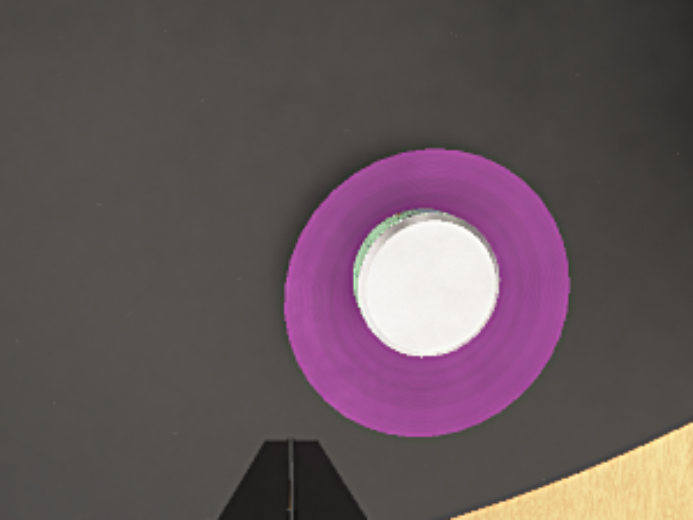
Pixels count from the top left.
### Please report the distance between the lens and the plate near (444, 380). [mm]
376

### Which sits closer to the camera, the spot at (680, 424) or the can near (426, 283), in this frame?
can near (426, 283)

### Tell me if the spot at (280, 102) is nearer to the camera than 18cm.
no

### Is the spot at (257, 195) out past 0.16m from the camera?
yes

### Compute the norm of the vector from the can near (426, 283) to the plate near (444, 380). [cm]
8

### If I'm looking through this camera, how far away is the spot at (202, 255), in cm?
35

